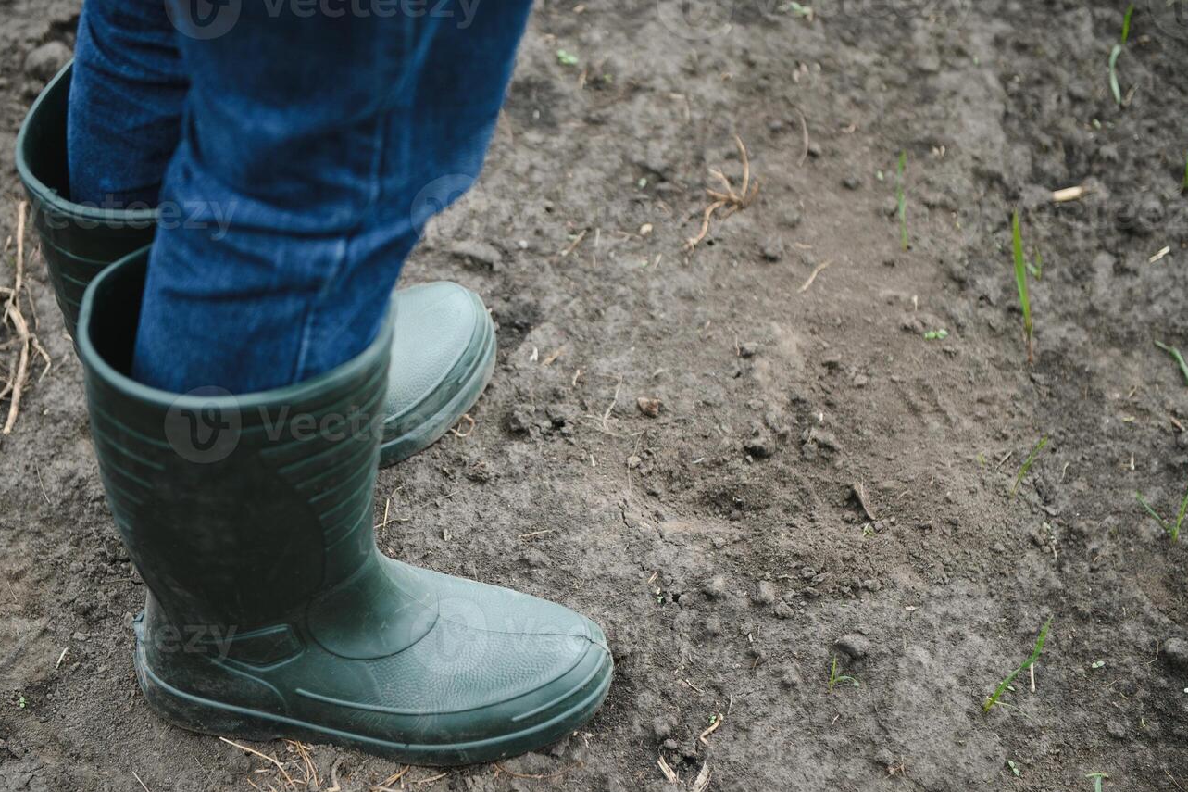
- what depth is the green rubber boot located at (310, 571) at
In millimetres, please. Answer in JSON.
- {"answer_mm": 734}
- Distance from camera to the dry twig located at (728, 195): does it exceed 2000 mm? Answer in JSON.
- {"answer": false}
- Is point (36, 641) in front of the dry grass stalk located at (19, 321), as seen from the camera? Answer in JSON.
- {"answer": true}
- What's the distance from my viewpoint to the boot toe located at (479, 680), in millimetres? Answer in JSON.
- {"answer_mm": 812}
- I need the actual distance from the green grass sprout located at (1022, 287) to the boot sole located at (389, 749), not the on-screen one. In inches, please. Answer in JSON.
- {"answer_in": 22.6}
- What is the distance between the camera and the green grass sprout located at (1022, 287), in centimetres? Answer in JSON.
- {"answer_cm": 102.9}
